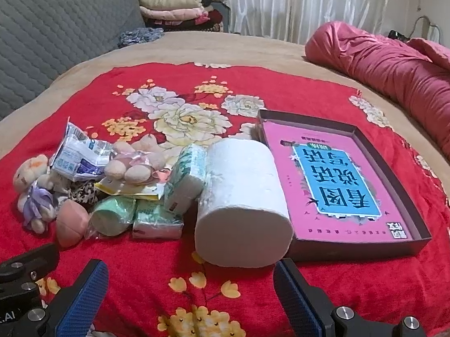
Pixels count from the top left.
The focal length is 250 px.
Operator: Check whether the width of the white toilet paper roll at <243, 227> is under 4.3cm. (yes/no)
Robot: no
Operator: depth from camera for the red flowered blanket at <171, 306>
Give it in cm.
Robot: The red flowered blanket at <171, 306> sits about 21.9cm away.
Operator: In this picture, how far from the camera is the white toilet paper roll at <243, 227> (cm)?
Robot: Its depth is about 20.9cm.
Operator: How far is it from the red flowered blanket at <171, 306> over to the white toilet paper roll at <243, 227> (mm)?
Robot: About 100mm.
